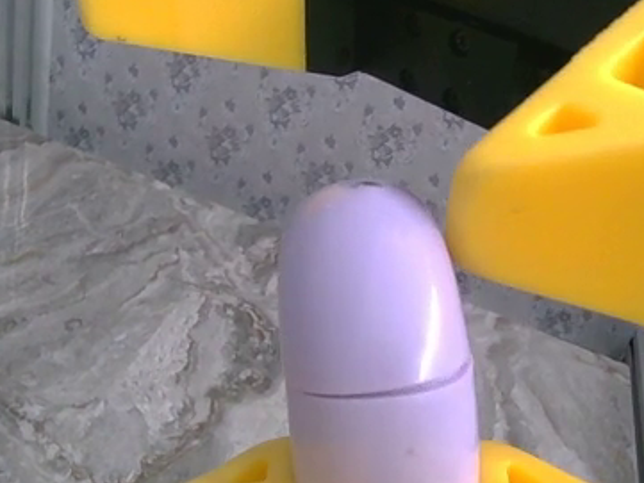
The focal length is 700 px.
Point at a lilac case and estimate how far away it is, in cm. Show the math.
Position in the image: (377, 387)
Edge pixels: (287, 395), (473, 375)
Size in the image = √((473 − 287)² + (395 − 375)²) = 187 px
Actual size ≈ 1.9 cm
Depth = focal length × actual size ÷ size in the image = 700 × 1.9 ÷ 187 = 7.1 cm
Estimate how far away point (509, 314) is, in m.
0.76
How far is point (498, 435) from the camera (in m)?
0.54
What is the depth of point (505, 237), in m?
0.08
